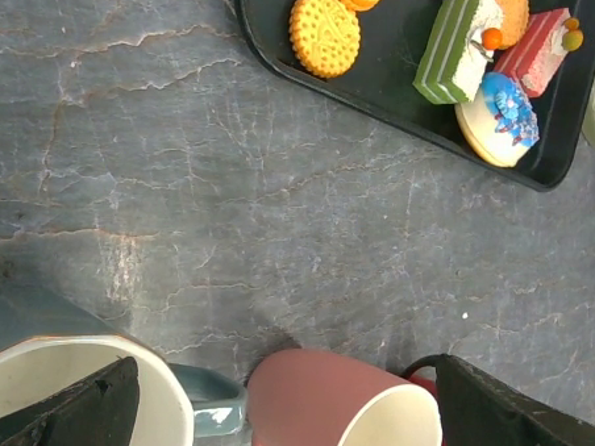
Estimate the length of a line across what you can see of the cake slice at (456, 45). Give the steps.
True size ≈ 4.1 cm
Opposite edges: (431, 36), (486, 56)
Apparent size = √((486 - 431)² + (56 - 36)²) = 59 px
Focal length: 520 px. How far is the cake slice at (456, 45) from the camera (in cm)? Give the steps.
Distance = focal length · true size / apparent size = 520 · 4.1 / 59 = 36.1 cm
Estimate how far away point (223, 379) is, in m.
0.233
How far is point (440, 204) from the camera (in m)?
0.400
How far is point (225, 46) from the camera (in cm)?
27.6
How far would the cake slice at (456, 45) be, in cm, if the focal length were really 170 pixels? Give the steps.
Distance = focal length · true size / apparent size = 170 · 4.1 / 59 = 11.8 cm
